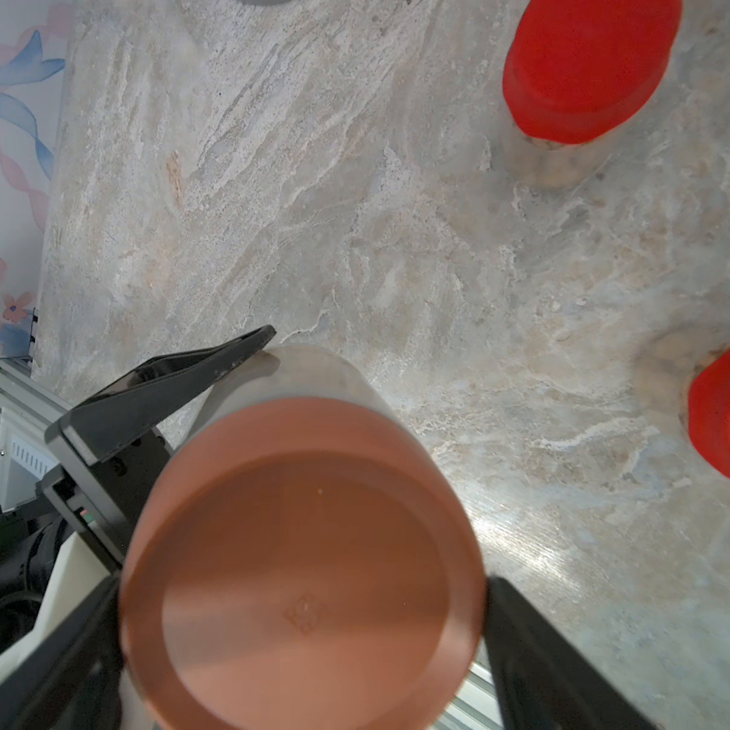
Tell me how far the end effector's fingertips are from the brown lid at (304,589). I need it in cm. 1.2 centimetres
